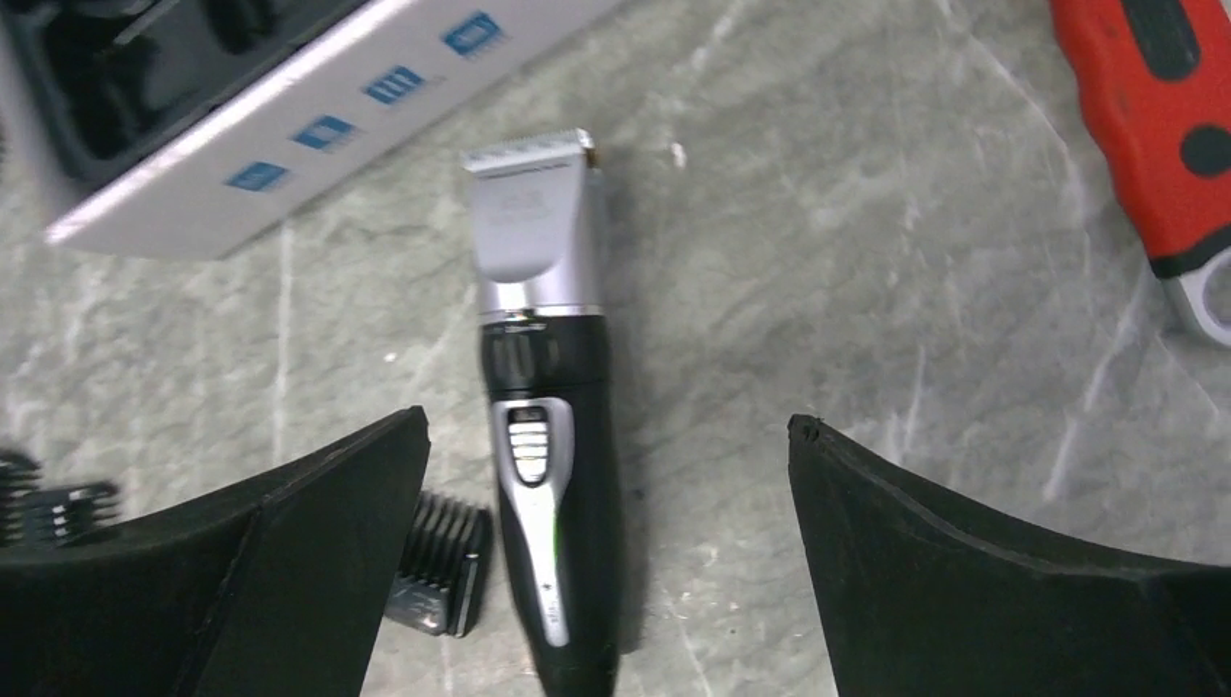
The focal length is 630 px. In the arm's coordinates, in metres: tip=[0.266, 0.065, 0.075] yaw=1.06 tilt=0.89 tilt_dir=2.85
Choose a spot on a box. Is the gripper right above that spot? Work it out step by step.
Box: pixel (412, 54)
Spot straight below the gripper: (663, 399)
Error right in the image ≈ -0.066 m
Error up in the image ≈ 0.106 m
Image right, in the arm's axes = (cos(yaw), sin(yaw)) = (cos(1.06), sin(1.06)) = (0.489, 0.872)
Image up, in the arm's axes = (-sin(yaw), cos(yaw)) = (-0.872, 0.489)
Move = error right × image right + error up × image up = -0.066 × (0.489, 0.872) + 0.106 × (-0.872, 0.489) = (-0.125, -0.006) m
Goal = tip + move = (0.266, 0.065) + (-0.125, -0.006) = (0.141, 0.059) m
Distance to move = √((-0.125)² + (-0.006)²) = 0.125 m
Lined up (within 0.02 m)? 0.125 ≥ 0.02, so no
